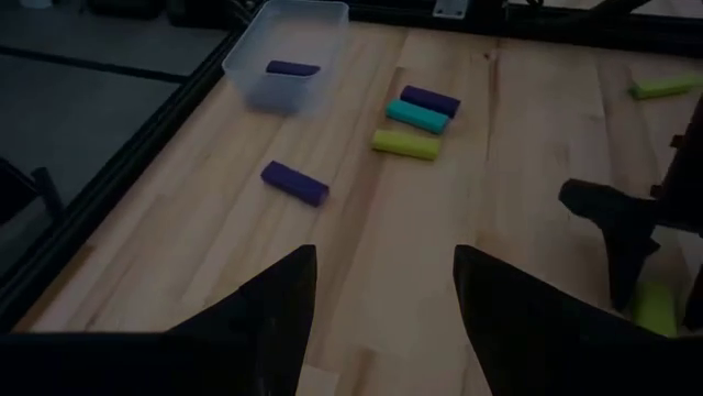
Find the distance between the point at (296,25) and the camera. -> I'd estimate 21.8 in.
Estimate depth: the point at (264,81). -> The depth is 17.3 in.
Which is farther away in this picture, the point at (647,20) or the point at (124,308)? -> The point at (647,20) is deeper.
